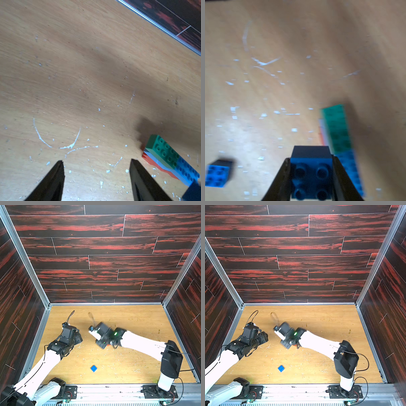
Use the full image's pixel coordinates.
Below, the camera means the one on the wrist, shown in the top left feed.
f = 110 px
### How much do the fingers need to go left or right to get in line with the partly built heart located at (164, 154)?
13.5 centimeters to the right

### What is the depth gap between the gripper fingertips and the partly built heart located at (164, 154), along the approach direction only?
approximately 9.0 centimeters

